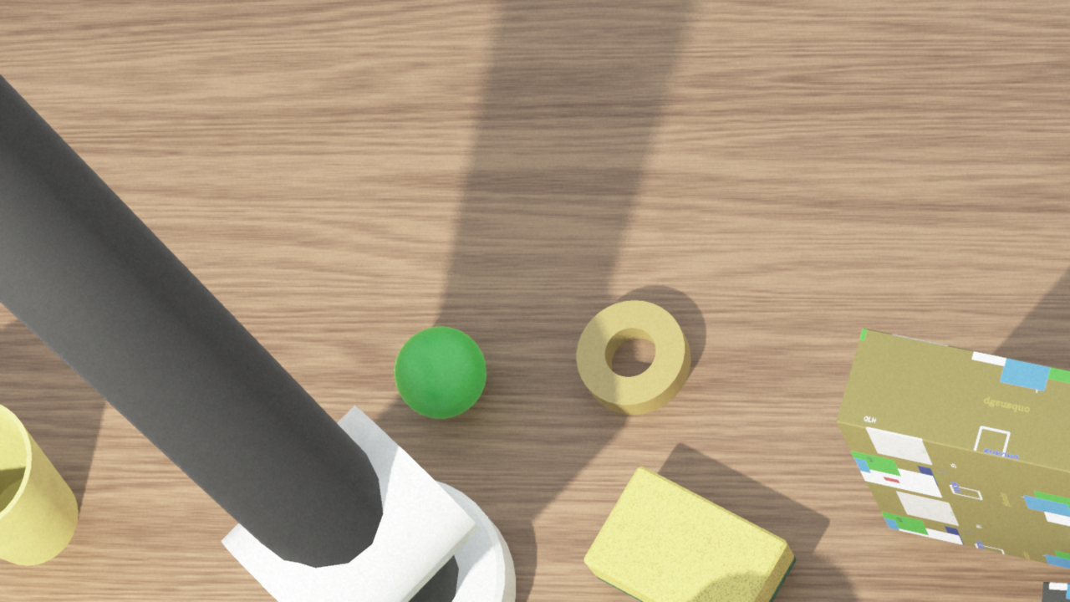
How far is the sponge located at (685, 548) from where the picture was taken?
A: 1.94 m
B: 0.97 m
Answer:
A: 1.94 m
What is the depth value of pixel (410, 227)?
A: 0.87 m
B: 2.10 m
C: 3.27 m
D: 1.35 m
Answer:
B: 2.10 m
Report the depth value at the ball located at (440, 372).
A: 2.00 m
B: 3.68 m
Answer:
A: 2.00 m
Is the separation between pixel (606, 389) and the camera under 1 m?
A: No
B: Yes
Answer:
A: No
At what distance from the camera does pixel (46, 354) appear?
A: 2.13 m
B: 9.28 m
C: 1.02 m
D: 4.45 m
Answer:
A: 2.13 m
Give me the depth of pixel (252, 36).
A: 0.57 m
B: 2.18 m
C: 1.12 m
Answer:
B: 2.18 m
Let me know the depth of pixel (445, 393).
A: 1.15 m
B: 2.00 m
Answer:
B: 2.00 m
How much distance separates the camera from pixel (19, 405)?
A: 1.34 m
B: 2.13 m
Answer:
B: 2.13 m
